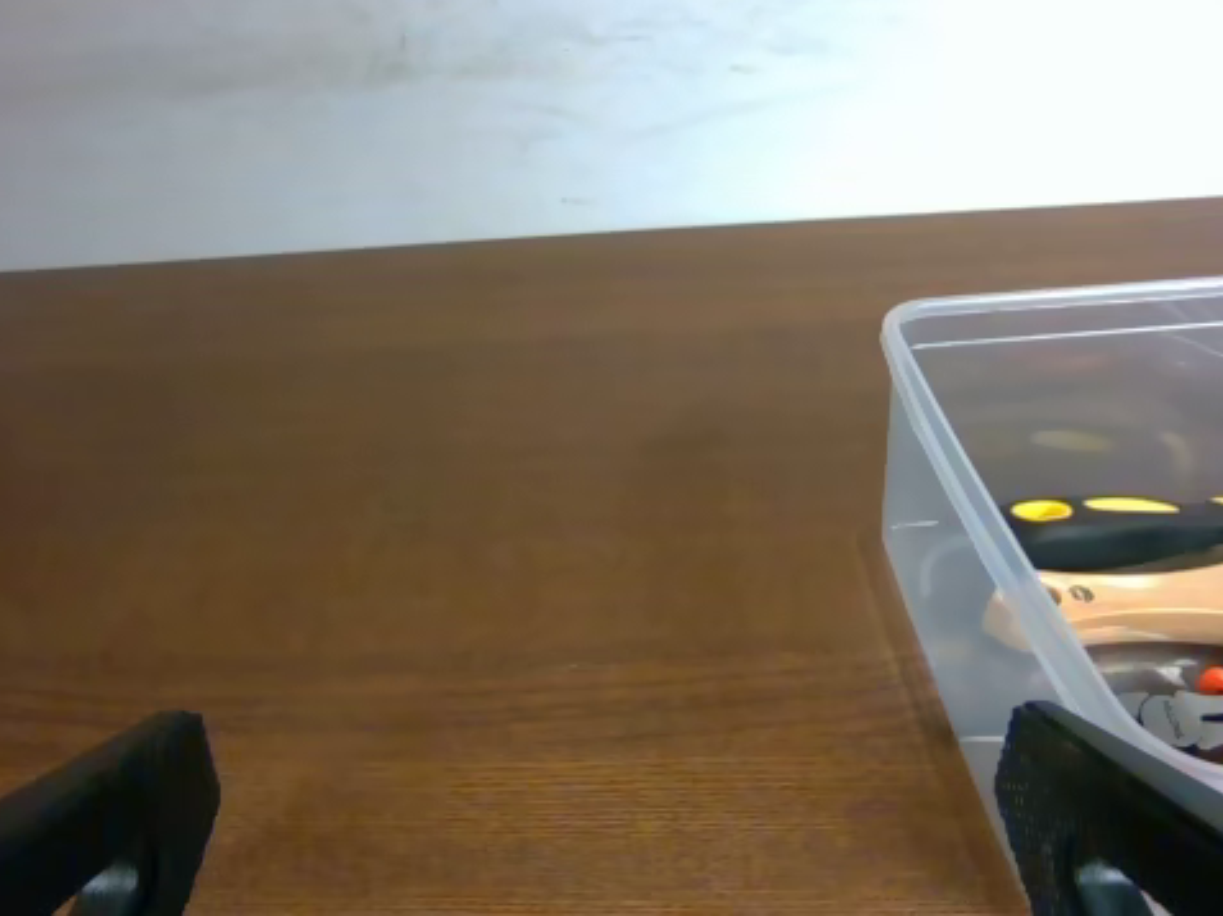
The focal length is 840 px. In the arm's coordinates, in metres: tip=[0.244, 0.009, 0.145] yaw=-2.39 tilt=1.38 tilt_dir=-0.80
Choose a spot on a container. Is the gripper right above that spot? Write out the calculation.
Container: pixel (1188, 391)
Where the gripper would land: below the picture
Offset right in the picture: about 0.218 m
Offset up in the picture: about 0.219 m
Picture right, in the arm's axes = (cos(yaw), sin(yaw)) = (cos(-2.39), sin(-2.39)) = (-0.731, -0.683)
Picture up, in the arm's axes = (-sin(yaw), cos(yaw)) = (0.683, -0.731)
Move = offset right * picture right + offset up * picture up = 0.218 * (-0.731, -0.683) + 0.219 * (0.683, -0.731) = (-0.010, -0.309) m
Goal = tip + move = (0.244, 0.009) + (-0.010, -0.309) = (0.234, -0.300) m
Length of the move = sqrt((-0.010)^2 + (-0.309)^2) = 0.309 m
Lined up (within 0.02 m)? 0.309 >= 0.02, so no
